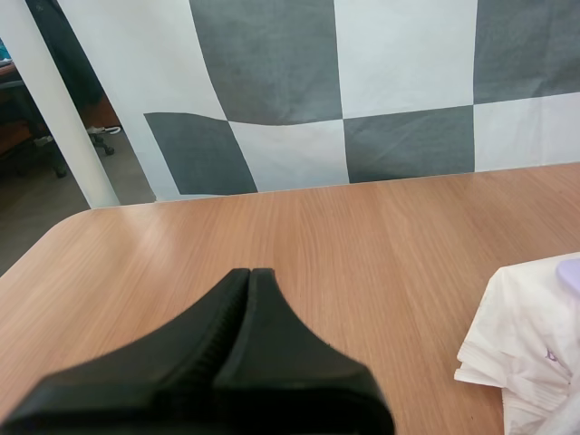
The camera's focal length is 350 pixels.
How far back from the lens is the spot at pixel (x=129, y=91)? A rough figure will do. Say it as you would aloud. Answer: Four hundred fifty millimetres
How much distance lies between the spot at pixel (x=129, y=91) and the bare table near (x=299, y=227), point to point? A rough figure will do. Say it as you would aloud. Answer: Two hundred eighty-six millimetres
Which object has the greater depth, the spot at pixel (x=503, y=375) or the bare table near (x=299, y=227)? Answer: The bare table near (x=299, y=227)
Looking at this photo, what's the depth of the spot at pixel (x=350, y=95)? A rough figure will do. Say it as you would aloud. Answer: Four hundred twenty-three millimetres
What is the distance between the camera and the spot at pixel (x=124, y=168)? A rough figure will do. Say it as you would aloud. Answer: Two thousand two hundred three millimetres
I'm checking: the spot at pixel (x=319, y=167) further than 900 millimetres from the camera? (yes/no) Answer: No
